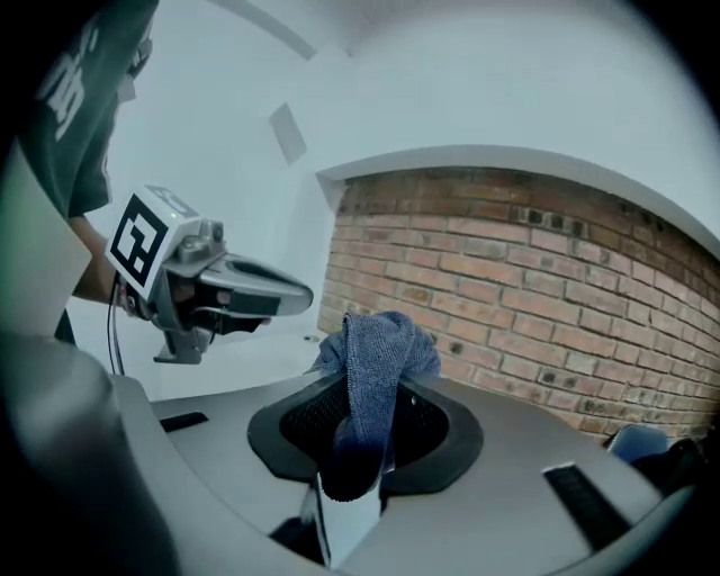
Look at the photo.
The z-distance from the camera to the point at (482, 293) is 41.6 centimeters.
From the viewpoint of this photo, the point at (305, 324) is 73.5 centimeters away.
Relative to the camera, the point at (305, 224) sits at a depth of 65.6 centimeters.
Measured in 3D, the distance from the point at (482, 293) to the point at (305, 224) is 67.3 centimeters.
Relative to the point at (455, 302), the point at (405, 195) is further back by 9.9 centimeters.
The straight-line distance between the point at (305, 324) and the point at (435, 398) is 74.5 centimeters.
